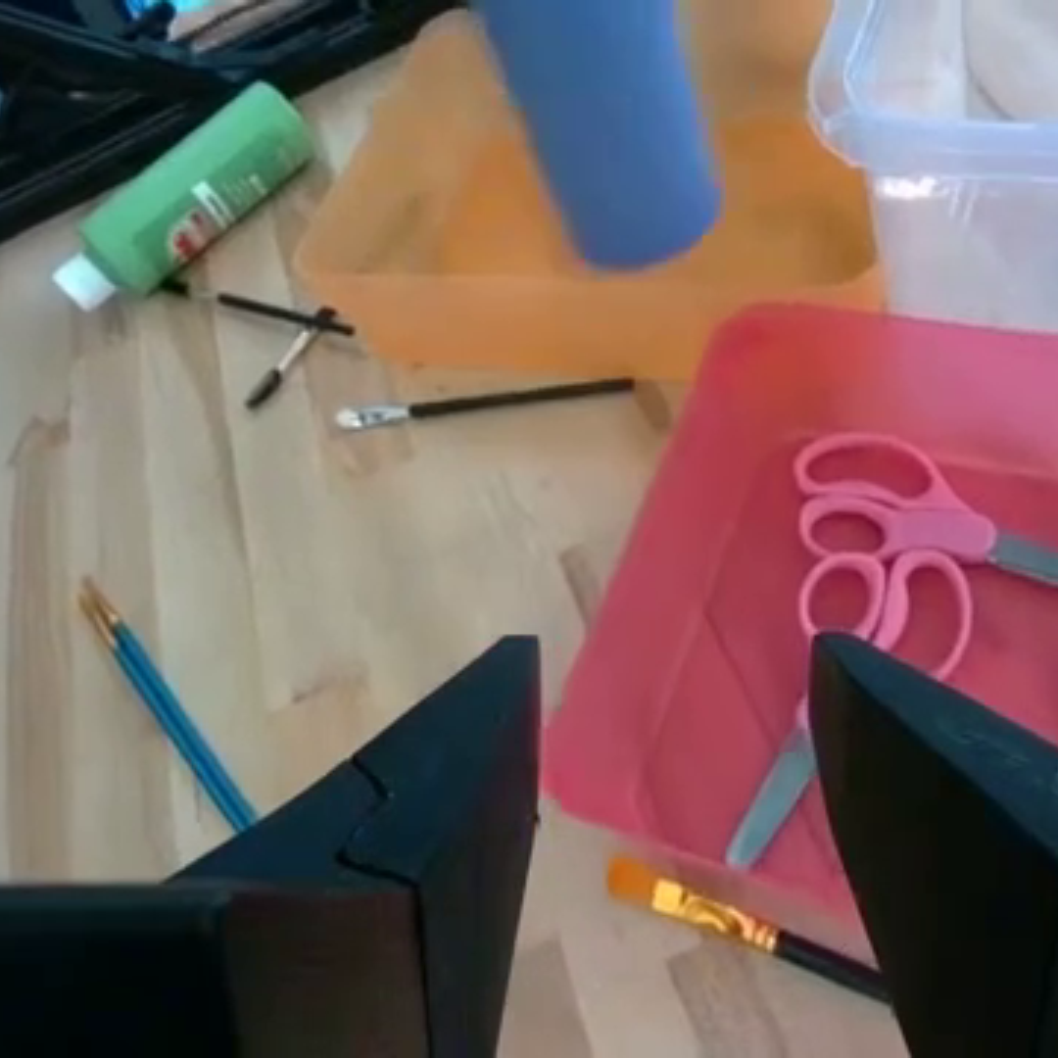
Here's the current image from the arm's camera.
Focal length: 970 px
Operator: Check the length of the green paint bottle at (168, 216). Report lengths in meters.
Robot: 0.161m
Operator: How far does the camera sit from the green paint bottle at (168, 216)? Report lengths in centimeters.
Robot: 52.7cm
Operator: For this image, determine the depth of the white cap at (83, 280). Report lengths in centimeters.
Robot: 52.7cm
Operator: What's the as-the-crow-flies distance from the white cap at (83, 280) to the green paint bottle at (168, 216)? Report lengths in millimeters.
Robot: 59mm
